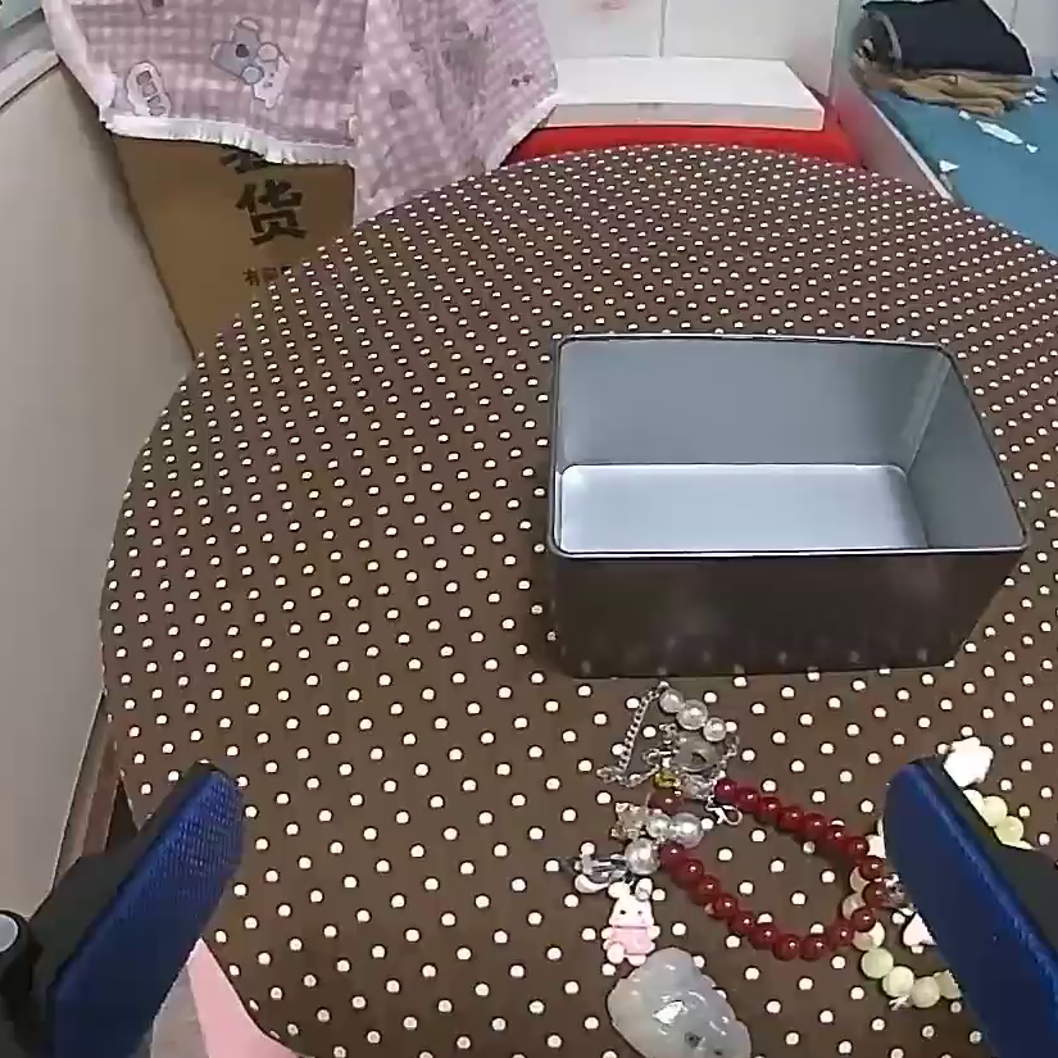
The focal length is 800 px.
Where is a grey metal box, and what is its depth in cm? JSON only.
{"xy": [749, 500], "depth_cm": 30.3}
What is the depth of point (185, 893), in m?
0.085
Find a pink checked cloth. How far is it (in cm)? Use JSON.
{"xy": [358, 14], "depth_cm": 74.4}
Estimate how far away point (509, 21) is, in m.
1.197
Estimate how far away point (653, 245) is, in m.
0.419
